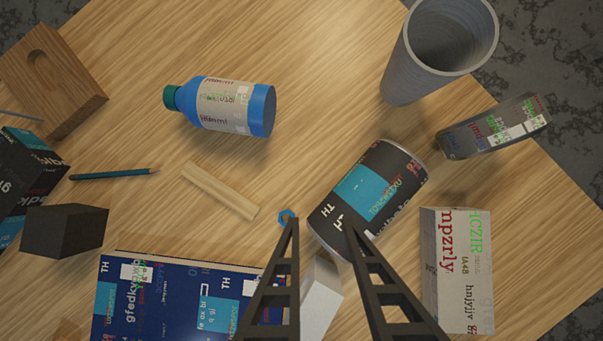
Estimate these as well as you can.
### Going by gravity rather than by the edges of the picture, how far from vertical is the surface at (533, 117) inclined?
82 degrees

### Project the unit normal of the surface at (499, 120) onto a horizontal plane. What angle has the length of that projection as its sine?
22 degrees

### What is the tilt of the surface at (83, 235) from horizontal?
90 degrees

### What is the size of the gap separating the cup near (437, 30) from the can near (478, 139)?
4 cm

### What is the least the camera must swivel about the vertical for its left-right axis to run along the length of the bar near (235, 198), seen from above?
33 degrees

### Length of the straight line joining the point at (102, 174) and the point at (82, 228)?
7 cm

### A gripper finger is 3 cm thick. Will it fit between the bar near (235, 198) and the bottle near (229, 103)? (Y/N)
Y

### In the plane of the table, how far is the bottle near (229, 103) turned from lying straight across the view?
10 degrees

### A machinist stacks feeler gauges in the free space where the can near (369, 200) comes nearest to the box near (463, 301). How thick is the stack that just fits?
3 cm

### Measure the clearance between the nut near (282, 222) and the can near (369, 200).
2 cm

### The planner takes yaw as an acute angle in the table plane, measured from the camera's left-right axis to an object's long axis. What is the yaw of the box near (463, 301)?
90 degrees

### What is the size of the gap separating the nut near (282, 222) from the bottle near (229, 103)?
9 cm

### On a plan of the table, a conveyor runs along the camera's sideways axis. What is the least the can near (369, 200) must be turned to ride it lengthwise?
48 degrees

